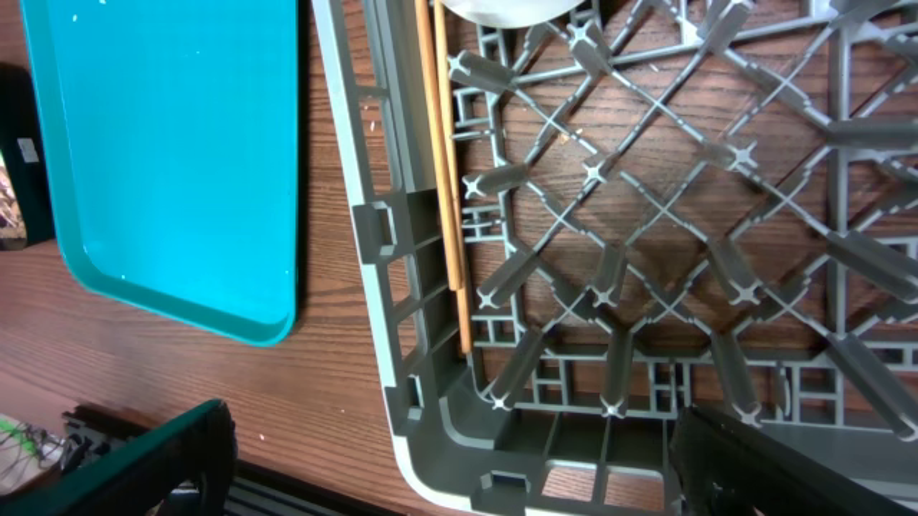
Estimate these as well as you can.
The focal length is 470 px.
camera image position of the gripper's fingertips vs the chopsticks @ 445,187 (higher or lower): lower
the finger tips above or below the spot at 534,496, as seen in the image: above
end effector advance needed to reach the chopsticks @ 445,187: 20.4 cm
